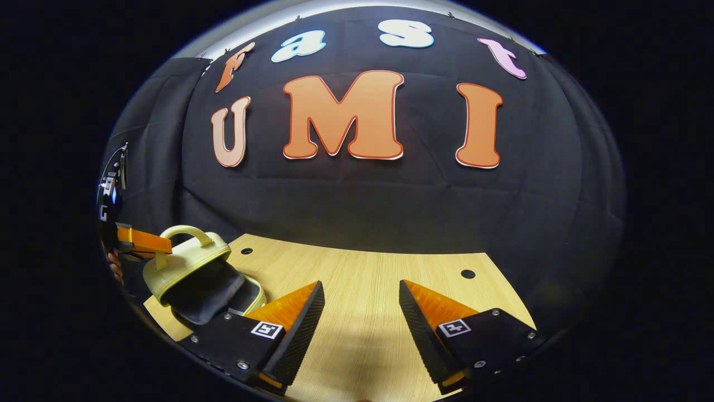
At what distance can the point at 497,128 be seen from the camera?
354mm

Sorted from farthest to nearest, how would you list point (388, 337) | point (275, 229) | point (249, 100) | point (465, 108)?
point (275, 229)
point (249, 100)
point (465, 108)
point (388, 337)

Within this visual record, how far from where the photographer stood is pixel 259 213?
637 millimetres

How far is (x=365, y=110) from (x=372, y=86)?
8.9 centimetres

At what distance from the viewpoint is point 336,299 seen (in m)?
0.42

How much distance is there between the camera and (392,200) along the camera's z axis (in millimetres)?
517

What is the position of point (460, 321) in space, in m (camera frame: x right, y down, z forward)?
(0.054, 0.070, 0.065)

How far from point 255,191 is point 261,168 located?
0.11 metres

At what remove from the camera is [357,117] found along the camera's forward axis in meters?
0.42

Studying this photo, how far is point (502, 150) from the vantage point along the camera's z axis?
378 mm

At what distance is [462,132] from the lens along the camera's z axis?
387 millimetres

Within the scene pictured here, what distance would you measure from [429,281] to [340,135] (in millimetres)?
551

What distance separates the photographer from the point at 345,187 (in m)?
0.52

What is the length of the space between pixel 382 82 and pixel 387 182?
0.33 m

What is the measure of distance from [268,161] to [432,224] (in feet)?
1.93

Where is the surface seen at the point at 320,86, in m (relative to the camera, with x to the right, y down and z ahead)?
(-0.117, -0.396, 0.396)

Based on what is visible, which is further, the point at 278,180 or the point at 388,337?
the point at 278,180

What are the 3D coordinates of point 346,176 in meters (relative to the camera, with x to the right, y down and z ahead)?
(-0.040, -0.096, 0.503)

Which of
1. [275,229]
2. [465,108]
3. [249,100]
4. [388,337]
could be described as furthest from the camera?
[275,229]

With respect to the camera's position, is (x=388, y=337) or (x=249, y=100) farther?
(x=249, y=100)

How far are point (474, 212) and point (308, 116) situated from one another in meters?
0.61

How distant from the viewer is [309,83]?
395 millimetres

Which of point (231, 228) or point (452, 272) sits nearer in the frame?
point (452, 272)
